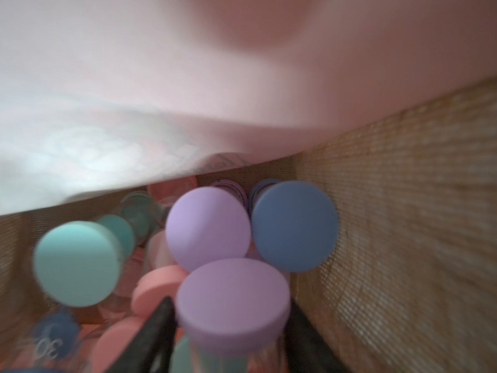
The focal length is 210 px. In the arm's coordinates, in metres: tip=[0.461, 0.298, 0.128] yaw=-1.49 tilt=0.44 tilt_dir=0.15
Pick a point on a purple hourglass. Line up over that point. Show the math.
Purple hourglass: at (232, 297)
Where the gripper would land: (233, 306)
Gap right in the picture: about 0.000 m
Gap up in the picture: about 0.012 m
Picture right, in the arm's axes = (cos(yaw), sin(yaw)) = (cos(-1.49), sin(-1.49)) = (0.081, -0.997)
Picture up, in the arm's axes = (-sin(yaw), cos(yaw)) = (0.997, 0.081)
Move = gap right * picture right + gap up * picture up = 0.000 * (0.081, -0.997) + 0.012 * (0.997, 0.081) = (0.012, 0.001) m
Target = tip + move = (0.461, 0.298) + (0.012, 0.001) = (0.473, 0.299) m
Length of the move = sqrt(0.012^2 + 0.001^2) = 0.012 m
Lined up before the move (within 0.02 m)? 0.012 < 0.02, so yes
